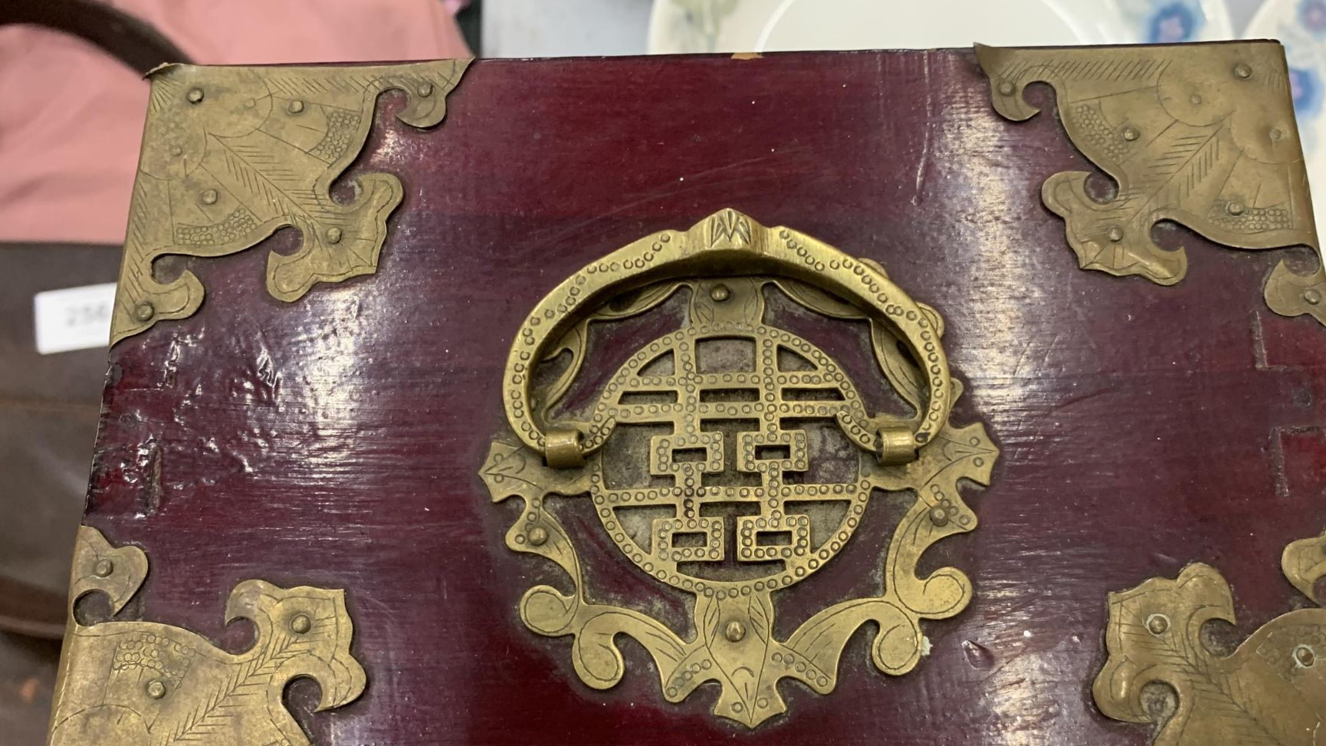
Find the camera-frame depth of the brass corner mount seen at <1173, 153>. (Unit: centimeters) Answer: 25.1
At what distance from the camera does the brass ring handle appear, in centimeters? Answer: 24.4
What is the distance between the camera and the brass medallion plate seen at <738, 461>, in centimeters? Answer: 24.0
